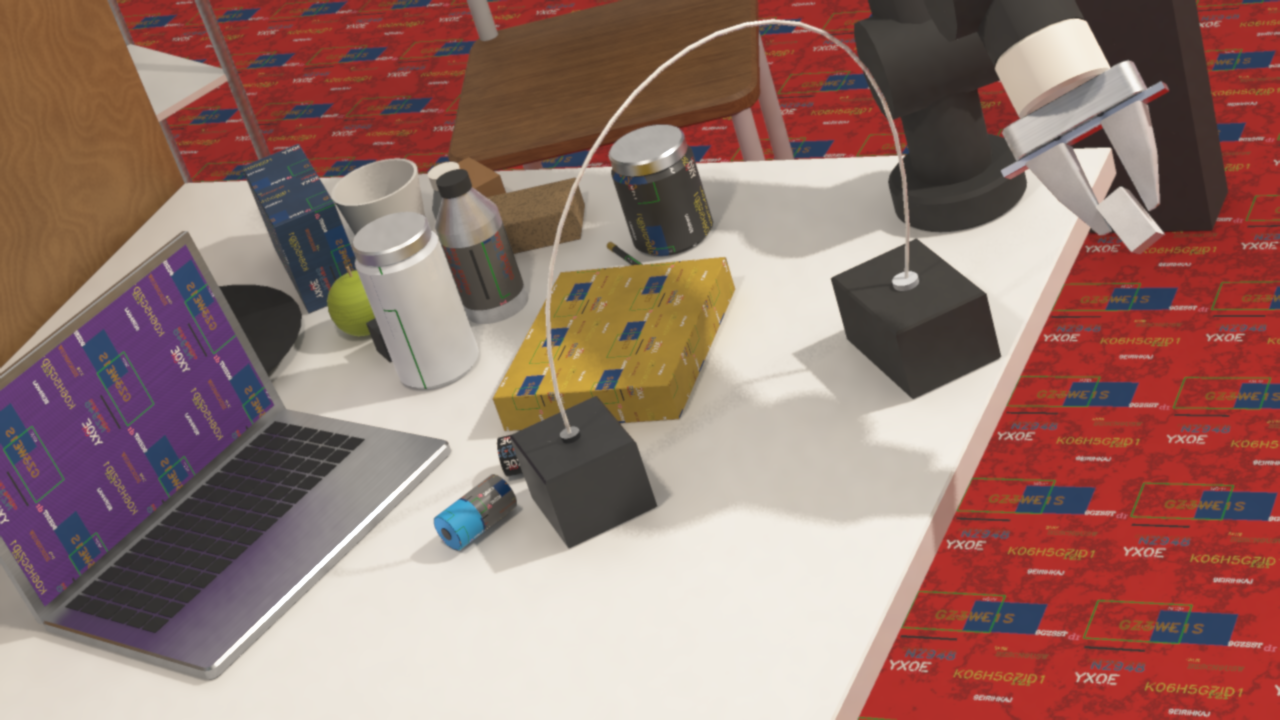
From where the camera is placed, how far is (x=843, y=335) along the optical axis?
6.718 feet

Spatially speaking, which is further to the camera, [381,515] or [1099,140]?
[1099,140]

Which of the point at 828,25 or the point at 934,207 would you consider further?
the point at 828,25

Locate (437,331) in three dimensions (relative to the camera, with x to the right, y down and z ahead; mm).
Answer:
(-176, -25, 2127)

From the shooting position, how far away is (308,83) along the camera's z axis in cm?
493.1

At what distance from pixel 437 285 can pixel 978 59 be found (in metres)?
0.500

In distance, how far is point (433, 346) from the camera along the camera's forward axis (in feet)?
6.992

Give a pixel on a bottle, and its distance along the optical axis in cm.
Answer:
(478, 251), 218.9 cm

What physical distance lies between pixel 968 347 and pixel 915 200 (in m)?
0.240

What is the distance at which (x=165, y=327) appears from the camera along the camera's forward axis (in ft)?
6.843

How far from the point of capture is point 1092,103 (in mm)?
1699

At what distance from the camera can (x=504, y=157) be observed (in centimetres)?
333.8

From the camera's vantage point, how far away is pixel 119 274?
8.298 feet

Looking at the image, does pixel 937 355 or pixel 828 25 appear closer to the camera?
pixel 937 355

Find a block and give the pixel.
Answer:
(1130,220)

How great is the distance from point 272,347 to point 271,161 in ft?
0.757

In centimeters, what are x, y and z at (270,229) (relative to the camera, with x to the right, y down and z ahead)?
(-35.8, -12.7, 237.6)

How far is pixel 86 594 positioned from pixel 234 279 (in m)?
0.518

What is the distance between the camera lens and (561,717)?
172.7 centimetres
